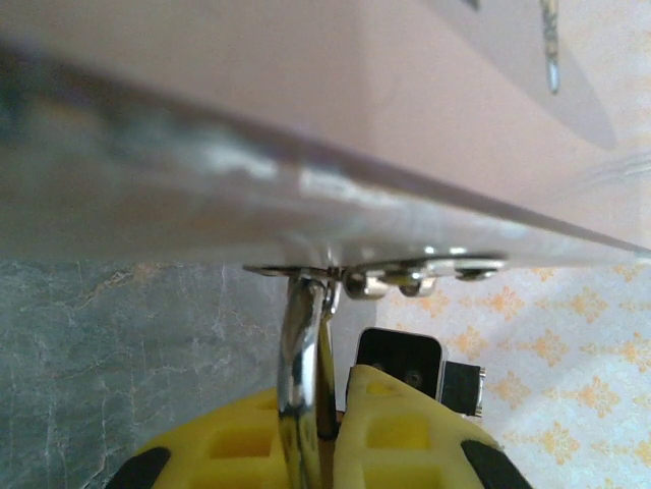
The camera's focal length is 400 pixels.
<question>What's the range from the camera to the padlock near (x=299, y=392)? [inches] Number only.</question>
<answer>2.5</answer>
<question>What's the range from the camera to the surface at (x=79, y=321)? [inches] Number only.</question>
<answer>5.5</answer>
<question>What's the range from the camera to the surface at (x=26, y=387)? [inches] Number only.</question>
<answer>4.7</answer>
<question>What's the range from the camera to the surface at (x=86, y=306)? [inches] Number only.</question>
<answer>5.6</answer>
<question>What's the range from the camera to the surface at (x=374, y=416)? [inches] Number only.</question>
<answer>2.8</answer>
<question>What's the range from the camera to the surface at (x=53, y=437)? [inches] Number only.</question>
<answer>5.1</answer>
